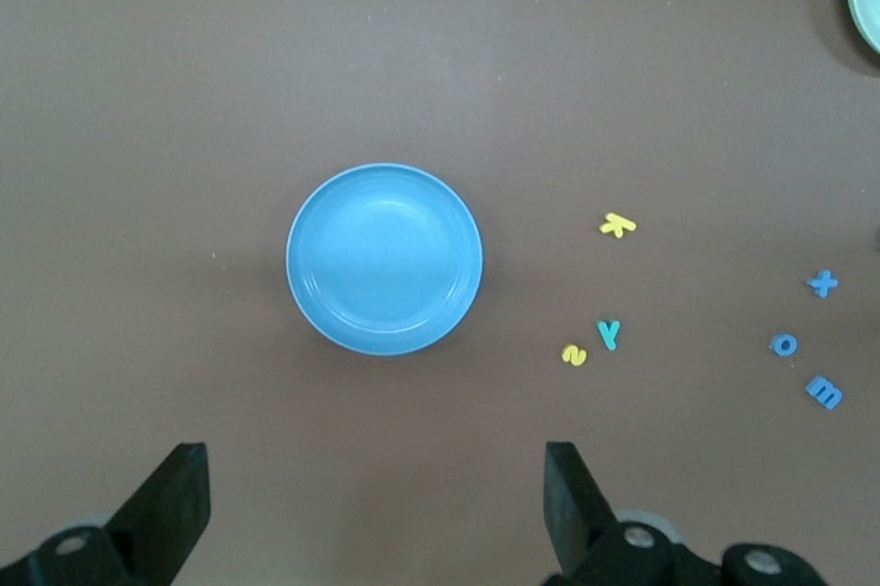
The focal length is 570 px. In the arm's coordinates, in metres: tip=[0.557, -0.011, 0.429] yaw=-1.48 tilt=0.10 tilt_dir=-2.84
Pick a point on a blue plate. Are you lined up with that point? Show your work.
Blue plate: pixel (385, 244)
Where the gripper would land: (395, 222)
Offset right in the picture ≈ -0.011 m
Offset up in the picture ≈ -0.023 m
Picture right, in the arm's axes = (cos(yaw), sin(yaw)) = (cos(-1.48), sin(-1.48)) = (0.091, -0.996)
Picture up, in the arm's axes = (-sin(yaw), cos(yaw)) = (0.996, 0.091)
Move = offset right × picture right + offset up × picture up = -0.011 × (0.091, -0.996) + (-0.023) × (0.996, 0.091) = (-0.024, 0.009) m
New position = tip + move = (0.557, -0.011) + (-0.024, 0.009) = (0.533, -0.002) m
Length of the move = √((-0.024)² + 0.009²) = 0.026 m
Lined up (within 0.02 m)? 0.026 ≥ 0.02, so no
